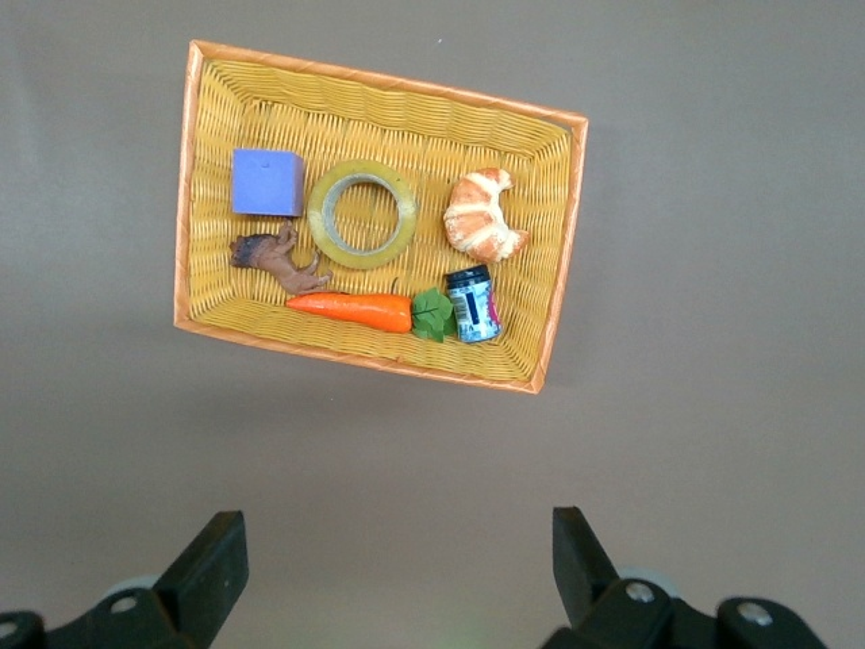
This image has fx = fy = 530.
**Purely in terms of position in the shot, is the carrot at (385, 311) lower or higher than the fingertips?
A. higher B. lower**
A

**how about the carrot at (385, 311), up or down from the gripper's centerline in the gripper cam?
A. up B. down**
A

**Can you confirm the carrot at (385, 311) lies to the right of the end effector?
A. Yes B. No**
B

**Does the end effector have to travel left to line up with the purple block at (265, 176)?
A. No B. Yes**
B

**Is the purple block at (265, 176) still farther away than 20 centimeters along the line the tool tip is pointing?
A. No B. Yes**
B

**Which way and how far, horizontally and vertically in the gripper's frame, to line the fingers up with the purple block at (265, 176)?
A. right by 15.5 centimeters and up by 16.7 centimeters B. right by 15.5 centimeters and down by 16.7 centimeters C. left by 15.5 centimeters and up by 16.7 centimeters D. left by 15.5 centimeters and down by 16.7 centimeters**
C

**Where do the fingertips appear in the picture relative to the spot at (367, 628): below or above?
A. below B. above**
B

